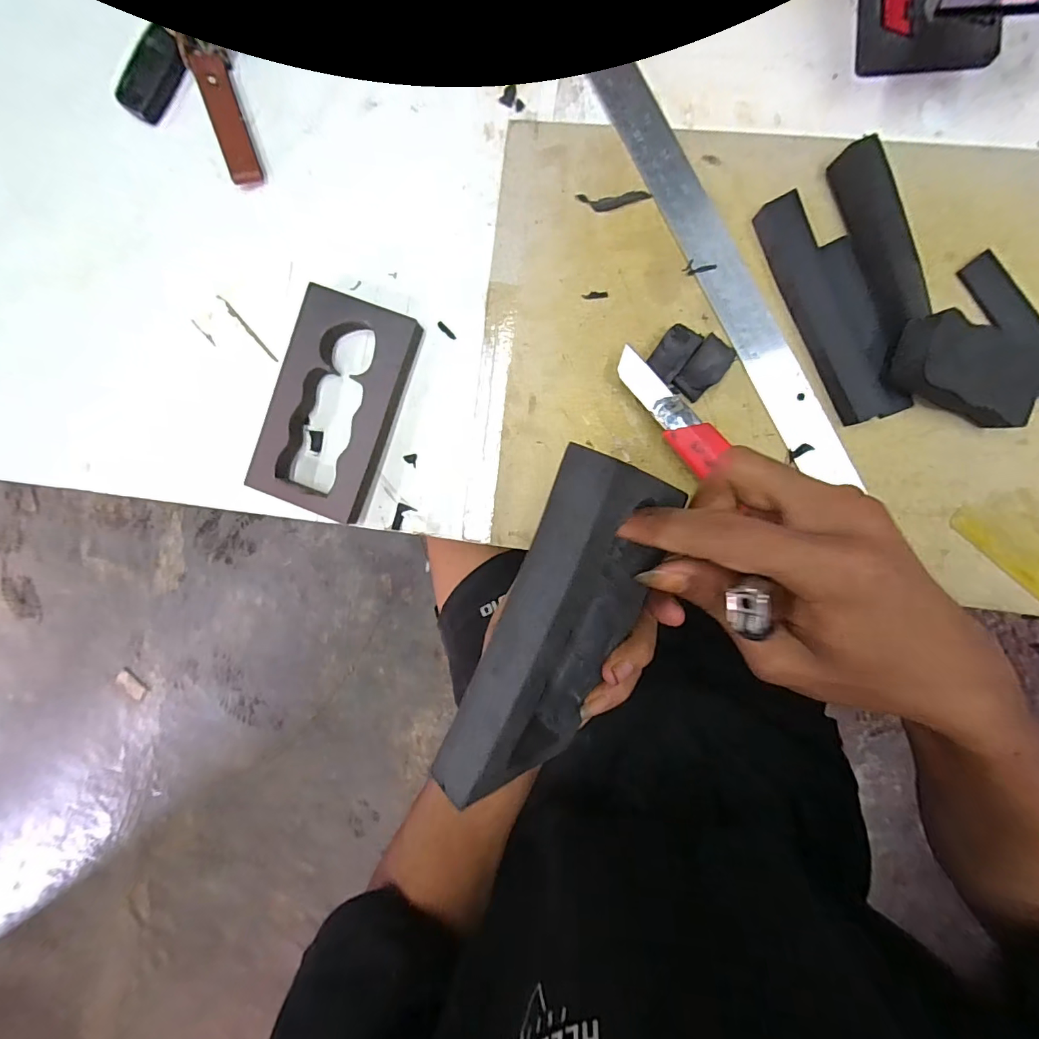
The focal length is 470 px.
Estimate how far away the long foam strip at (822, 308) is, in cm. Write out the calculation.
Edges: (784, 193), (877, 419)
Physical span ≈ 15.2 cm
Span in the image = √((877 − 784)² + (419 − 193)²) = 244 px
Distance from the camera = focal length × physical span / span in the image = 470 × 15.2 / 244 = 29.3 cm
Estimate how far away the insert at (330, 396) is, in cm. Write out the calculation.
Edges: (366, 301), (299, 507)
Physical span ≈ 14.8 cm
Span in the image = √((366 − 299)² + (507 − 301)²) = 217 px
Distance from the camera = focal length × physical span / span in the image = 470 × 14.8 / 217 = 32.1 cm
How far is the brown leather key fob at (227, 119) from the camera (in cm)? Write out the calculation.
Edges: (203, 52), (253, 188)
Physical span ≈ 9.8 cm
Span in the image = √((253 − 203)² + (188 − 52)²) = 145 px
Distance from the camera = focal length × physical span / span in the image = 470 × 9.8 / 145 = 31.8 cm
